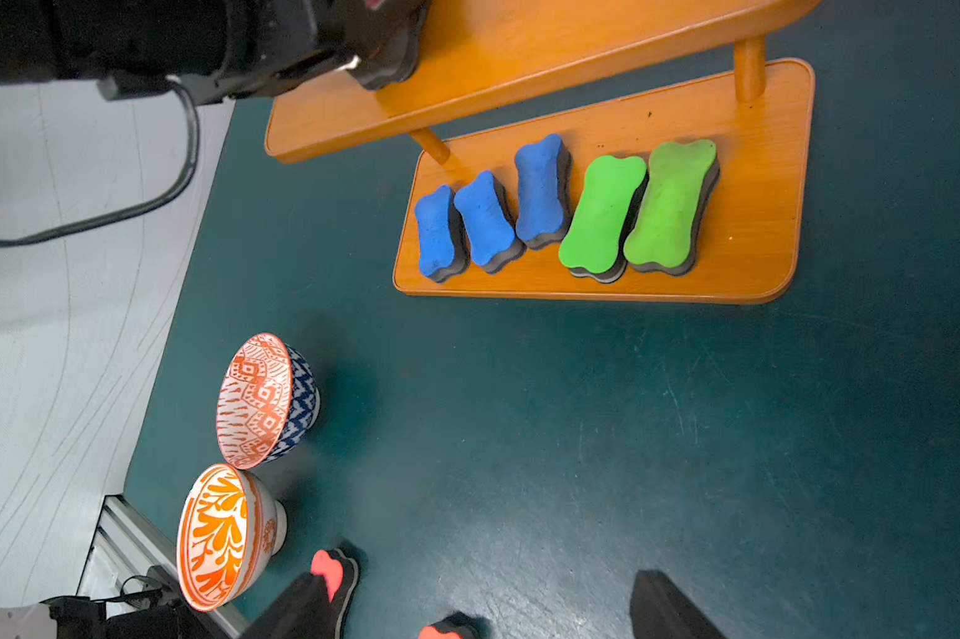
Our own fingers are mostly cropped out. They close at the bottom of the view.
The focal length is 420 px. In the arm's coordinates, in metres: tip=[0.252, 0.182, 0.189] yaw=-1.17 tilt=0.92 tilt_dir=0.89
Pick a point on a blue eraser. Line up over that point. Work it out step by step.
Blue eraser: at (495, 247)
Going straight down, the gripper lands at: (640, 550)
Offset right in the picture ≈ -0.071 m
Offset up in the picture ≈ 0.192 m
Picture right, in the arm's axes = (cos(yaw), sin(yaw)) = (cos(-1.17), sin(-1.17)) = (0.390, -0.921)
Picture up, in the arm's axes = (-sin(yaw), cos(yaw)) = (0.921, 0.390)
Move = offset right * picture right + offset up * picture up = -0.071 * (0.390, -0.921) + 0.192 * (0.921, 0.390) = (0.149, 0.140) m
New position = tip + move = (0.252, 0.182) + (0.149, 0.140) = (0.401, 0.322) m
Length of the move = sqrt(0.149^2 + 0.140^2) = 0.204 m
Lined up before the move (within 0.02 m)? 0.204 >= 0.02, so no
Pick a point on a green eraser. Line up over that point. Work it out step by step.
Green eraser: at (661, 242)
Going straight down, the gripper lands at: (640, 550)
Offset right in the picture ≈ 0.036 m
Offset up in the picture ≈ 0.160 m
Picture right, in the arm's axes = (cos(yaw), sin(yaw)) = (cos(-1.17), sin(-1.17)) = (0.390, -0.921)
Picture up, in the arm's axes = (-sin(yaw), cos(yaw)) = (0.921, 0.390)
Move = offset right * picture right + offset up * picture up = 0.036 * (0.390, -0.921) + 0.160 * (0.921, 0.390) = (0.161, 0.029) m
New position = tip + move = (0.252, 0.182) + (0.161, 0.029) = (0.413, 0.211) m
Length of the move = sqrt(0.161^2 + 0.029^2) = 0.164 m
Lined up before the move (within 0.02 m)? 0.164 >= 0.02, so no
